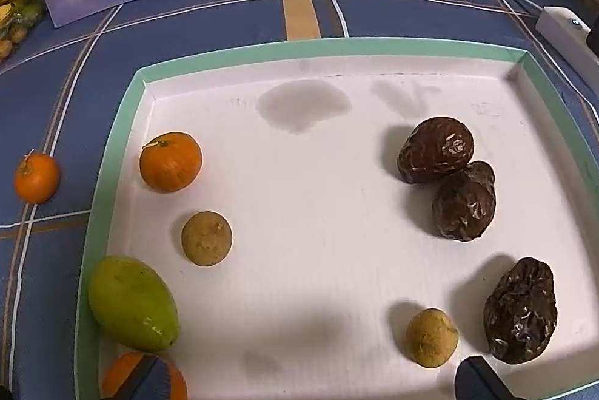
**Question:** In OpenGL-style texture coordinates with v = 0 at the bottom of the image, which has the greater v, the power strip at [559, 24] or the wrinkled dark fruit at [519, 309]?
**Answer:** the power strip

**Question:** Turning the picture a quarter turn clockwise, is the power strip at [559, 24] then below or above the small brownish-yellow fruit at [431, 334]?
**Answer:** below

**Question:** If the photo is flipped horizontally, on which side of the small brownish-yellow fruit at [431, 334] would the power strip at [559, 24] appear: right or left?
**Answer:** left

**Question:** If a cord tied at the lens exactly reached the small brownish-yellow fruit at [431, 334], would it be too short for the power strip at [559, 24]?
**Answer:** yes

